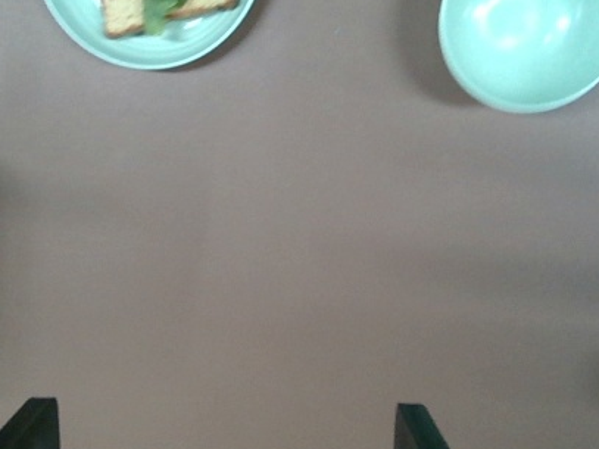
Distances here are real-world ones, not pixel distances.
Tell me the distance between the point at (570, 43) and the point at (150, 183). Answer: 14.7 inches
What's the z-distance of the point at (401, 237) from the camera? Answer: 20.6 inches
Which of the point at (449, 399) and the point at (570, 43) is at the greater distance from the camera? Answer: The point at (449, 399)
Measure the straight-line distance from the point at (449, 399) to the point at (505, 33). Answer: 13.2 inches
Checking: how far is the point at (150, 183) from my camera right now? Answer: 20.7 inches
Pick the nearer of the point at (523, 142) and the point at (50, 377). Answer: The point at (523, 142)
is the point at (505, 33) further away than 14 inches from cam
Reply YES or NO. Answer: YES
